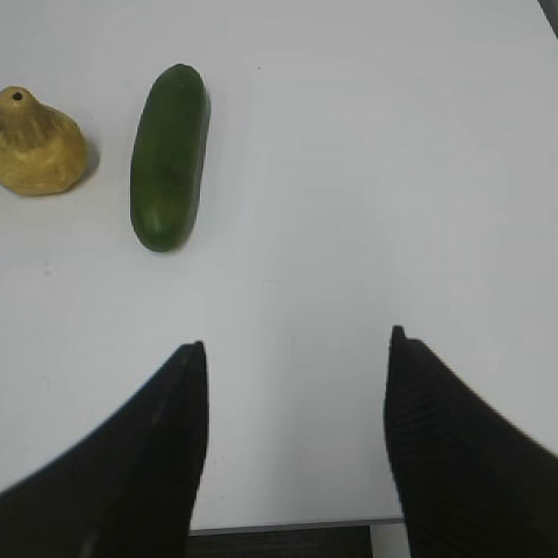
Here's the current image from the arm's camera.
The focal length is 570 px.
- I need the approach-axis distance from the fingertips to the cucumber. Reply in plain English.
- In the pointing direction, the distance still to close between the jaws and the cucumber is 30.5 cm.
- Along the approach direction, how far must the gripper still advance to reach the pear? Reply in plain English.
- Along the gripper's pointing direction, the pear lies ahead of the fingertips by 29.2 cm.
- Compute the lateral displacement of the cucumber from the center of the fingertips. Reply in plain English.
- Measured sideways from the fingers, the position of the cucumber is 8.8 cm left.
